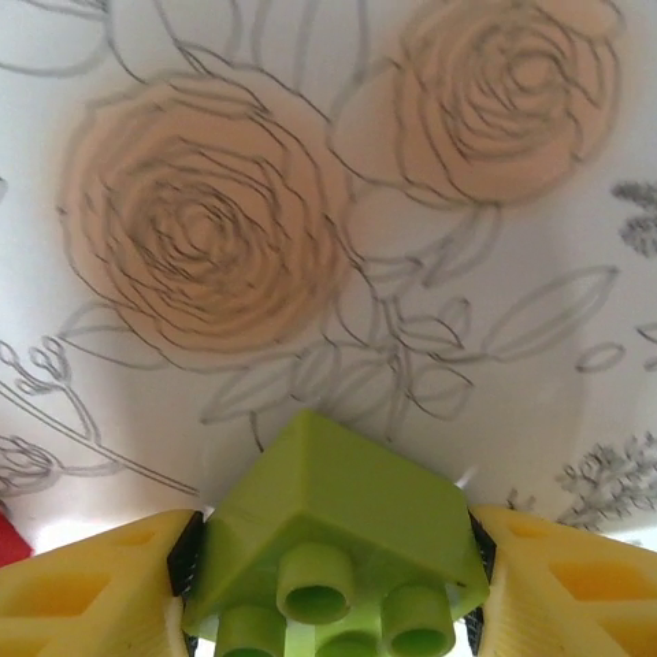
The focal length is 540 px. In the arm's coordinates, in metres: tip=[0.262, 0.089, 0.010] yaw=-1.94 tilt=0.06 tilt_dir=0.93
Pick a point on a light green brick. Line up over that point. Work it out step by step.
Light green brick: pixel (334, 549)
Going straight down, the gripper lands at: (331, 531)
Offset right in the image ≈ 0.002 m
Offset up in the image ≈ 0.015 m, after correcting for the viewing angle (in raw pixels, the point is below the landing spot)
Image right, in the arm's axes = (cos(yaw), sin(yaw)) = (cos(-1.94), sin(-1.94)) = (-0.361, -0.933)
Image up, in the arm's axes = (-sin(yaw), cos(yaw)) = (0.933, -0.361)
Move = offset right · image right + offset up · image up = 0.002 · (-0.361, -0.933) + 0.015 · (0.933, -0.361) = (0.013, -0.007) m
Target = tip + move = (0.262, 0.089) + (0.013, -0.007) = (0.275, 0.082) m
Distance to move = √(0.013² + (-0.007)²) = 0.015 m
Lined up to begin with (within 0.02 m)? 0.015 < 0.02, so yes
